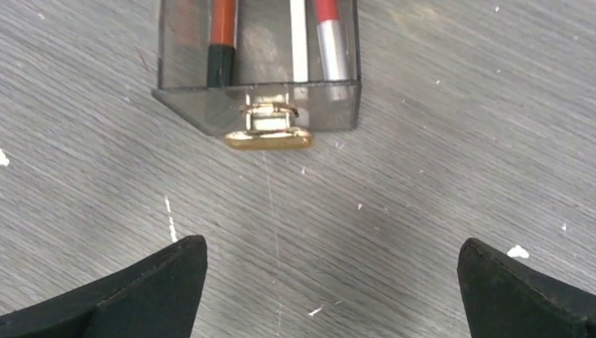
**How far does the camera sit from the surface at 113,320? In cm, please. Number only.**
9.1

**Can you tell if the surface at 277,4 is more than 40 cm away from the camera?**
no

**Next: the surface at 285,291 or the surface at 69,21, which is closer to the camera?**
surface at 285,291

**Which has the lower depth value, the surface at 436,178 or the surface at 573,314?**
surface at 573,314

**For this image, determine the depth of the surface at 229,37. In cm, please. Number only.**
22.8

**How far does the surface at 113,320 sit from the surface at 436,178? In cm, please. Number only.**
17.0

